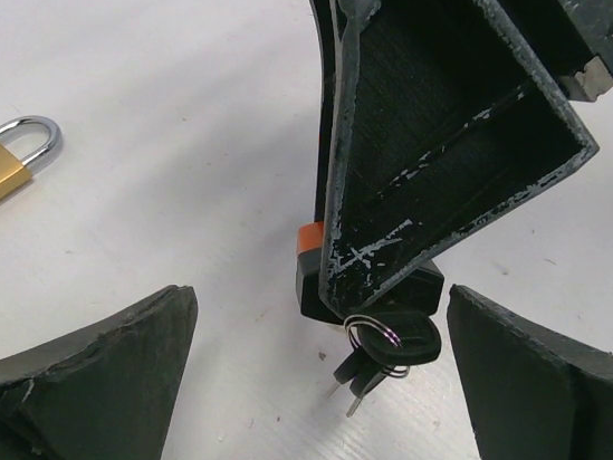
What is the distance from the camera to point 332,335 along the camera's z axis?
21.6cm

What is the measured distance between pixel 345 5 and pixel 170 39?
28.5 centimetres

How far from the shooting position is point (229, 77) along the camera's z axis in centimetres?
31.5

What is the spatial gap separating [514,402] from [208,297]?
0.533ft

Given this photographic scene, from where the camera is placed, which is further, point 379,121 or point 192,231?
point 192,231

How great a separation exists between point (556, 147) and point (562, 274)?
16.7cm

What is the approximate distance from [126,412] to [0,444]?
0.131 ft

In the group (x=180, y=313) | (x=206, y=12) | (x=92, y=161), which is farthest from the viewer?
(x=206, y=12)

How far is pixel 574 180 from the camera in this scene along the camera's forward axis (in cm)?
27.6

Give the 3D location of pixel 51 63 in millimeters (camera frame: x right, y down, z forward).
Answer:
(-181, -119, 317)

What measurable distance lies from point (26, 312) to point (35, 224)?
0.052m

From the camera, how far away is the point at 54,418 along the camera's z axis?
0.243ft

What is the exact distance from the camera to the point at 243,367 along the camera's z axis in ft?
0.677

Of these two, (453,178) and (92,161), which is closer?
(453,178)

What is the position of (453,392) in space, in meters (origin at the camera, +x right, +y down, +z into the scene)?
(0.070, 0.077, 0.203)

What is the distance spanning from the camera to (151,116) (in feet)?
0.957

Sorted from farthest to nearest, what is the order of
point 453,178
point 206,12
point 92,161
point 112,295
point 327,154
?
1. point 206,12
2. point 92,161
3. point 112,295
4. point 327,154
5. point 453,178

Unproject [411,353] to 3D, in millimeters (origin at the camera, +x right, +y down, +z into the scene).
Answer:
(28, 33, 117)

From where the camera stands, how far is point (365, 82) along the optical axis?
0.104m

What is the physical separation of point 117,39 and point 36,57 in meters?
0.057

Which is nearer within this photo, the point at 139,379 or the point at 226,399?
the point at 139,379

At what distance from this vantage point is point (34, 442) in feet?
0.226

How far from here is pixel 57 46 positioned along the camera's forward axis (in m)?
0.327
